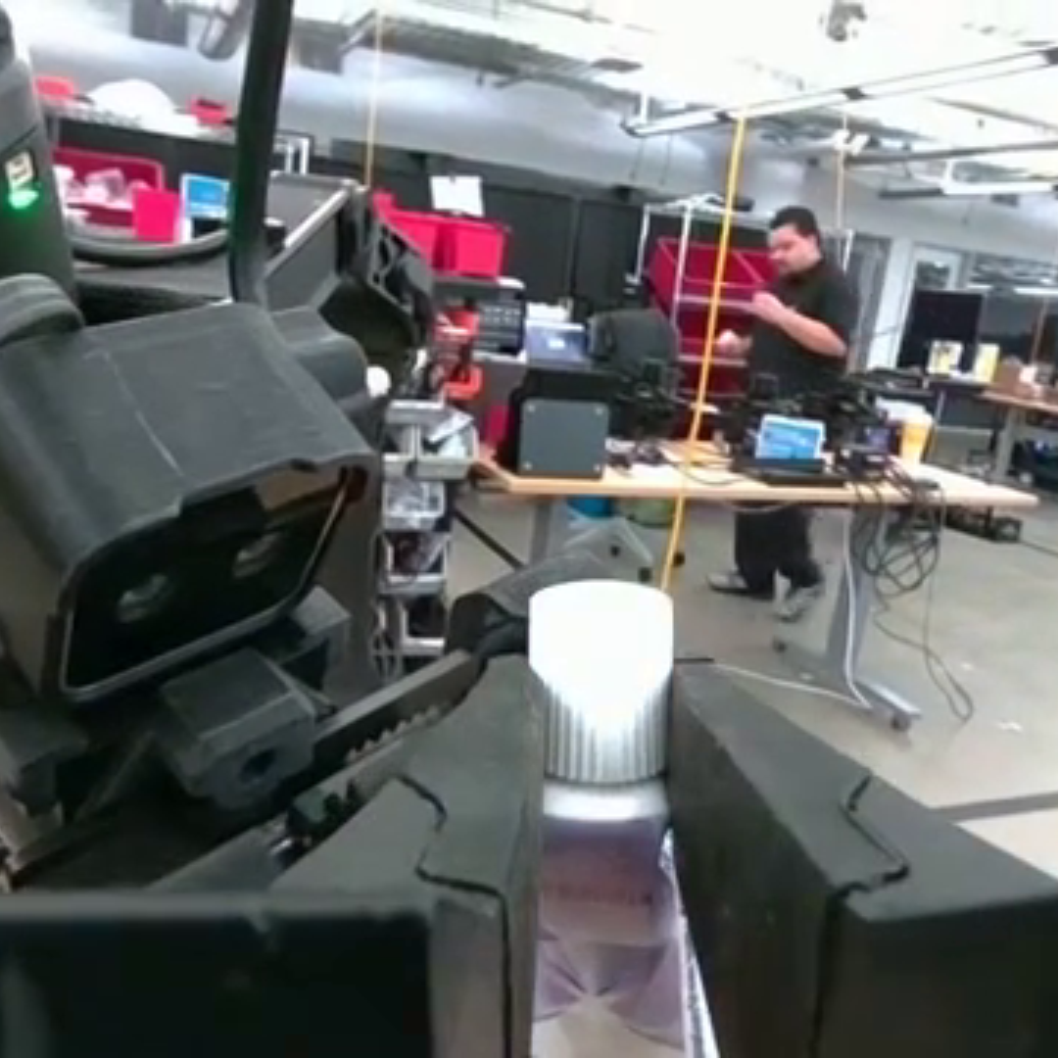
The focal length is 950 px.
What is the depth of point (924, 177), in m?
5.587
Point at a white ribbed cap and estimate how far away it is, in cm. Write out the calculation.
Pixel: (598, 618)
Opposite edges: (601, 583), (601, 783)
Size in the image = 783 - 583 = 200 px
Actual size ≈ 2.1 cm
Distance = focal length * actual size / size in the image = 950 * 2.1 / 200 = 10.0 cm
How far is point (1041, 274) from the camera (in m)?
5.779
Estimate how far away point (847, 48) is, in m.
4.834
